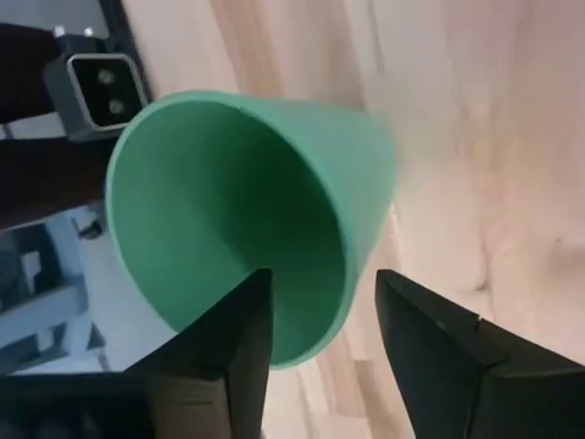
Question: What is the depth value of the spot at pixel (428, 306)?
[A] 8.2 centimeters [B] 4.7 centimeters
Answer: A

Question: What is the depth value of the spot at pixel (447, 293)?
[A] 40.3 centimeters [B] 21.5 centimeters
Answer: B

Question: What is the depth value of the spot at pixel (561, 216)?
[A] 36.2 centimeters [B] 18.0 centimeters
Answer: B

